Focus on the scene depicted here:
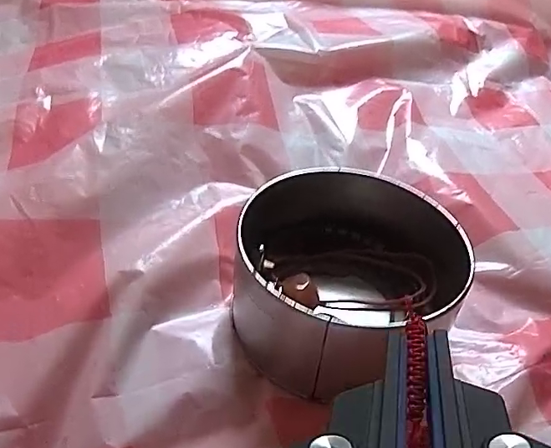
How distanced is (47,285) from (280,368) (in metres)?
0.107

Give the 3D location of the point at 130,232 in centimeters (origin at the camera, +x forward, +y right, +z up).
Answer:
(24.0, -7.0, -0.4)

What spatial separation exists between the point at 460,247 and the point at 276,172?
0.383ft

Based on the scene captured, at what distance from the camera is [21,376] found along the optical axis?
18.2 centimetres

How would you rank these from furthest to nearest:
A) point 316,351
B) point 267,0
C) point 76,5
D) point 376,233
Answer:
point 267,0 → point 76,5 → point 376,233 → point 316,351

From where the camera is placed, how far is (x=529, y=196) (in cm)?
29.8

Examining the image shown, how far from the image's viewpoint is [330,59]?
0.360 meters

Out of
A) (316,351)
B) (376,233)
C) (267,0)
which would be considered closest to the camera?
(316,351)

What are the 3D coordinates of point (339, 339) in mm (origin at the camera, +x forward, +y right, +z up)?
(176, 21, -40)

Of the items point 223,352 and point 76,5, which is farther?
point 76,5

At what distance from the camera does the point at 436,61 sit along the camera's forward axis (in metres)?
0.413

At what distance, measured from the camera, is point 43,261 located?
215 mm

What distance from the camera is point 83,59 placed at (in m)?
0.340

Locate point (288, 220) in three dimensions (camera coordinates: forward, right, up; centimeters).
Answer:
(23.9, 0.6, 0.2)

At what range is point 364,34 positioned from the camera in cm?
39.4

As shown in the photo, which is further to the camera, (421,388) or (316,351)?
(316,351)

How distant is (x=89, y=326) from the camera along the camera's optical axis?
0.203 meters

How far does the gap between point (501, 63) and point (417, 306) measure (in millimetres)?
320

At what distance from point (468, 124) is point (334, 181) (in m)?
0.174

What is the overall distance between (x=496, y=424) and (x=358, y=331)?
0.092 metres

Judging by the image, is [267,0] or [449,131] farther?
[267,0]

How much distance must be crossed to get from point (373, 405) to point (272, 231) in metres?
0.145

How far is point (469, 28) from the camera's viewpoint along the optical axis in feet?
1.483
